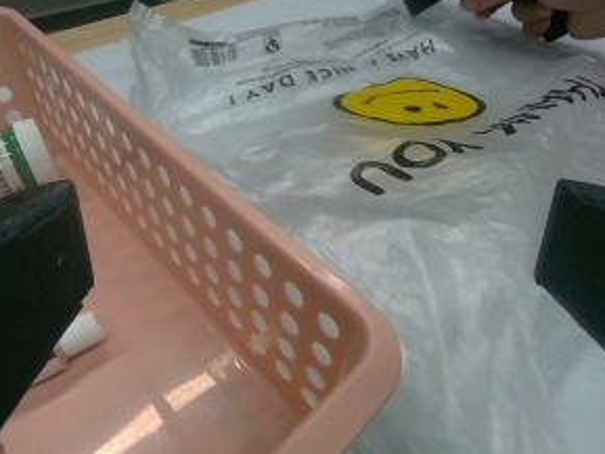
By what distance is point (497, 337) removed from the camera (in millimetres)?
217

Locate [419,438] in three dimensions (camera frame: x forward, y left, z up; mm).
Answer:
(182, -47, -84)

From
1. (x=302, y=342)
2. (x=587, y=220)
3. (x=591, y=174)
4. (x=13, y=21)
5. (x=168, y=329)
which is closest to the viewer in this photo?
(x=587, y=220)

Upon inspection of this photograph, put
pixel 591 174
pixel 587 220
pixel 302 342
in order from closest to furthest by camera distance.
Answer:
pixel 587 220
pixel 302 342
pixel 591 174

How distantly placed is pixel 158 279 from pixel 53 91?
4.64 inches

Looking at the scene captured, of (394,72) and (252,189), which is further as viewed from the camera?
(394,72)

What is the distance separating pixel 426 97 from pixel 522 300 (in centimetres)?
19.3

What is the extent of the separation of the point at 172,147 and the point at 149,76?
0.231 meters

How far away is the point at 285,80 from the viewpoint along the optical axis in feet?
1.209

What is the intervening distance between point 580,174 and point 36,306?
33.0 centimetres

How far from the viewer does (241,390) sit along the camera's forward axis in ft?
0.618

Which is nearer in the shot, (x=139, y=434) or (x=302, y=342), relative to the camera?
(x=302, y=342)

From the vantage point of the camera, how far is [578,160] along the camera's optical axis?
31.6 cm

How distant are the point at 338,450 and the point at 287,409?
9.0 cm

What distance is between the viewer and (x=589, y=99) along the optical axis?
0.362 meters

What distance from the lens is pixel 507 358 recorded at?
21.0 centimetres

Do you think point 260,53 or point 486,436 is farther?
point 260,53

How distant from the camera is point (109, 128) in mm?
201

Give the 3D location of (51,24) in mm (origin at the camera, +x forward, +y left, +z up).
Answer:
(1502, 850, 688)

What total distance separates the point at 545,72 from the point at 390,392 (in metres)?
0.382

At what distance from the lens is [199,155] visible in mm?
298

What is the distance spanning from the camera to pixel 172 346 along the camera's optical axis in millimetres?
200

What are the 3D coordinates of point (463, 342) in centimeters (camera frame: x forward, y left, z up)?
(21.4, -7.5, -5.4)
